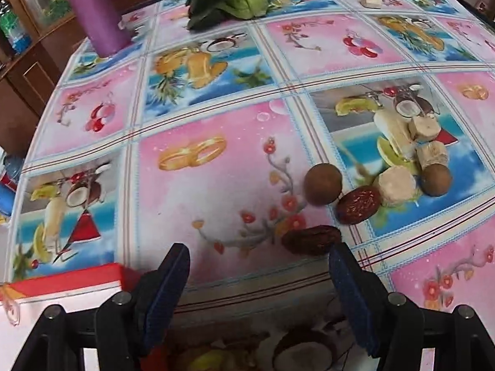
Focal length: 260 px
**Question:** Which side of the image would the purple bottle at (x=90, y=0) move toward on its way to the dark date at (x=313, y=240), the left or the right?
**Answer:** right

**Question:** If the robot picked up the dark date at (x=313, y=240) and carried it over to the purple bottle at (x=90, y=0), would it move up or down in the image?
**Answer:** up

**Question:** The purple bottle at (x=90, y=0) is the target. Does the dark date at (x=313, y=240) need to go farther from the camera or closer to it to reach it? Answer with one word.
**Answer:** farther

